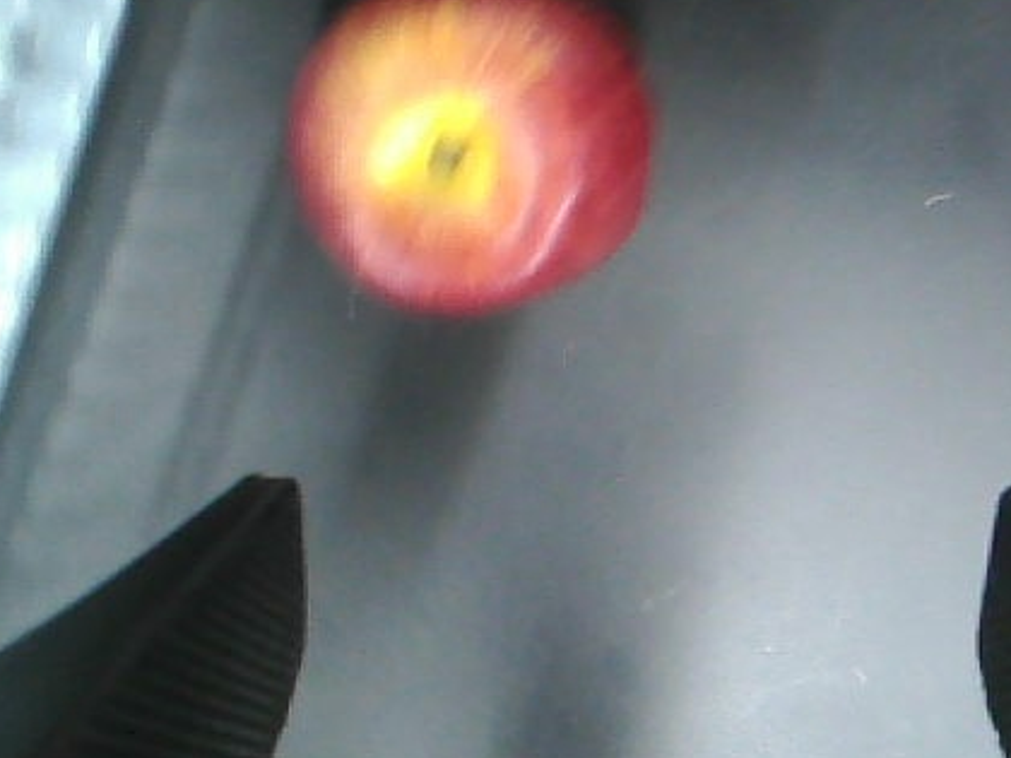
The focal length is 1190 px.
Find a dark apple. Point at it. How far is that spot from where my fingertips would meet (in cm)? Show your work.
Where the fingertips would meet: pixel (660, 569), depth ~ 12.0 cm
Dark apple: pixel (470, 107), depth ~ 23.7 cm
Ahead = object depth - fingertip depth = 23.7 - 12.0 = 11.7 cm
Right of the fingertips ~ -3.8 cm
Down from the fingertips ~ -6.3 cm
Total distance = sqrt(ahead**2 + right**2 + down**2) = sqrt(11.7**2 + (-3.8)**2 + (-6.3)**2) = 13.8 cm
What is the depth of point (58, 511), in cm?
31.8
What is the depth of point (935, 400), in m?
0.319
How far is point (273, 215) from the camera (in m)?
0.309
